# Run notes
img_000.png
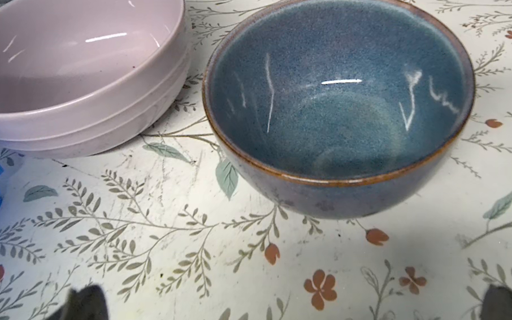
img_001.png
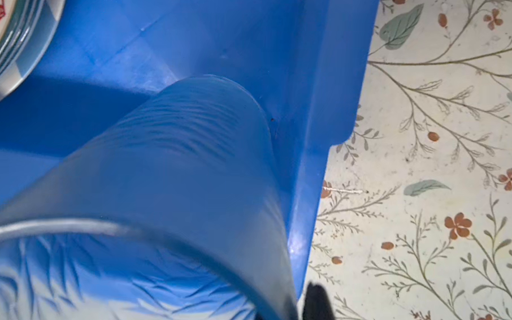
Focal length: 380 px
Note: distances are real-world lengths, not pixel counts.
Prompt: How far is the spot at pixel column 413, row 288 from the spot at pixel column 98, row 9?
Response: approx. 27.0 centimetres

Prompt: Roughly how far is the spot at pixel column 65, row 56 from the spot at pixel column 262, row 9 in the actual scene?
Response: approx. 12.0 centimetres

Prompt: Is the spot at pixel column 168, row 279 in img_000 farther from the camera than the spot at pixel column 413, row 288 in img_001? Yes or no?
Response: no

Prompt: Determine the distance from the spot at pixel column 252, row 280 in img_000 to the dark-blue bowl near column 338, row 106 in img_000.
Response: approx. 11.8 centimetres

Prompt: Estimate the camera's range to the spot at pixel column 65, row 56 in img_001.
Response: approx. 23.5 centimetres

